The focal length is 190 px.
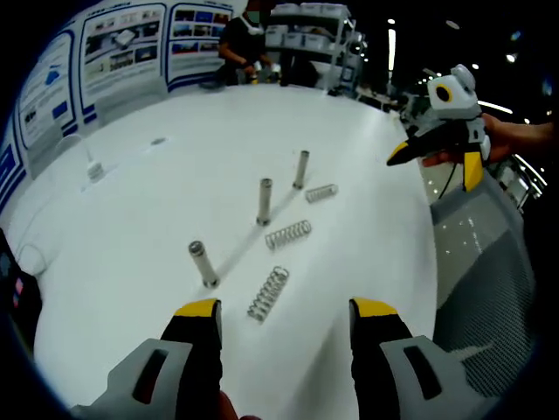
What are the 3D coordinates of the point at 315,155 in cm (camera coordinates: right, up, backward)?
(6.7, 11.9, -35.8)

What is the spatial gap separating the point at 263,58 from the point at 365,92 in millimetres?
4733

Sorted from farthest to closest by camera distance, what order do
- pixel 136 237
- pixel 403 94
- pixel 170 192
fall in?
pixel 403 94 > pixel 170 192 > pixel 136 237

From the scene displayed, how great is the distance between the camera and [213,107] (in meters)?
0.568

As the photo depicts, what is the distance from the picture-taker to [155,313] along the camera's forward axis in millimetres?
120

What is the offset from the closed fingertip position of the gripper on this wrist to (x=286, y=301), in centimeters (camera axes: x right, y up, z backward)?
(0.0, -1.9, -3.7)

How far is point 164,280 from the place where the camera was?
0.145m

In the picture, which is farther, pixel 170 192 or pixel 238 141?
pixel 238 141

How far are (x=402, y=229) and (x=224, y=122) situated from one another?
18.94 inches

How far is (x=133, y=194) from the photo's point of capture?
21.5 cm

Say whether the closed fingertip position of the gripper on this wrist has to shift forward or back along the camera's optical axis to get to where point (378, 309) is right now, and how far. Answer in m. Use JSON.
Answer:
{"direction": "back", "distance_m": 0.031}

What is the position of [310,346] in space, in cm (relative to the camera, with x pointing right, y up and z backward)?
(2.3, -11.0, -12.5)

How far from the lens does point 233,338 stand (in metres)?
0.123

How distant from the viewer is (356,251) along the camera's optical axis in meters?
0.202

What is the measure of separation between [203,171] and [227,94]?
2.565 ft

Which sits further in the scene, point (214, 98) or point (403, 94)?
point (403, 94)

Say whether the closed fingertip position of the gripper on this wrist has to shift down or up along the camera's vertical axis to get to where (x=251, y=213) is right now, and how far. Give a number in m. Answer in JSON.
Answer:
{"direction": "up", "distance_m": 0.059}

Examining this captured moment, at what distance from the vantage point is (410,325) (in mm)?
136

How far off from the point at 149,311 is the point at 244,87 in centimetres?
127.4

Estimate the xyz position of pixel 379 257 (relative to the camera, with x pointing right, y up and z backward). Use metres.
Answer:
(0.117, -0.052, -0.198)

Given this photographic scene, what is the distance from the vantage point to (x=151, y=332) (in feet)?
0.349

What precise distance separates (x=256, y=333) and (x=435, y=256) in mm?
270

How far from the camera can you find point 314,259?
18.9 cm

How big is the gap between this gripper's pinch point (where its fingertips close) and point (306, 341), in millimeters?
52

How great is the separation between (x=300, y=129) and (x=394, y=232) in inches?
14.19

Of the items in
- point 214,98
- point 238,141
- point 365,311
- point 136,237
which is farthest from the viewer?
point 214,98

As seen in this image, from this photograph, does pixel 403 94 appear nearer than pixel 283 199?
No
